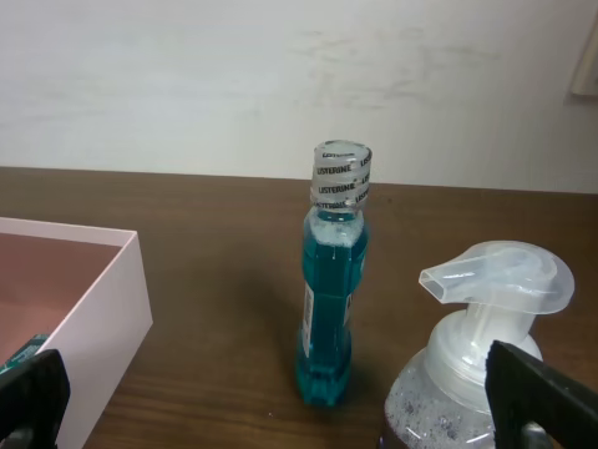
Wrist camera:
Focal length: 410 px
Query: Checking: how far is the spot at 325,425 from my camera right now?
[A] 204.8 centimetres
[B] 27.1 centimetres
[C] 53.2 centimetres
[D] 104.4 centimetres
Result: B
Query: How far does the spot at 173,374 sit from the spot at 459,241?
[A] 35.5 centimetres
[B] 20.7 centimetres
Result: A
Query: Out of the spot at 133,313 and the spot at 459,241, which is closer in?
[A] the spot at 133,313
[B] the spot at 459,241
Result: A
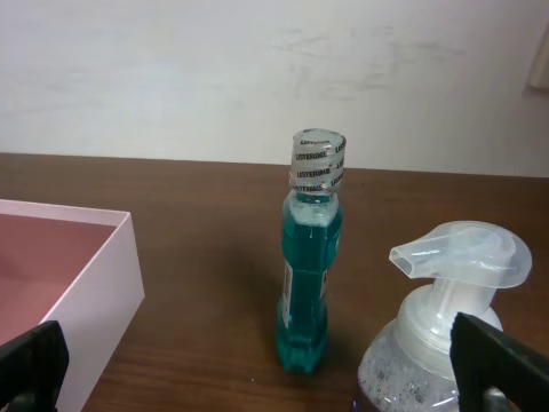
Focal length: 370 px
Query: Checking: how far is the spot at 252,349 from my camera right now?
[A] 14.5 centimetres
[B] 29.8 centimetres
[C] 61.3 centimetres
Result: B
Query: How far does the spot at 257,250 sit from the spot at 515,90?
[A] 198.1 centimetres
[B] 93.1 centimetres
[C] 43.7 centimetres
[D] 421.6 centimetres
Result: C
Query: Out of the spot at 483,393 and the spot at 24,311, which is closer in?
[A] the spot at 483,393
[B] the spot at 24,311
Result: A
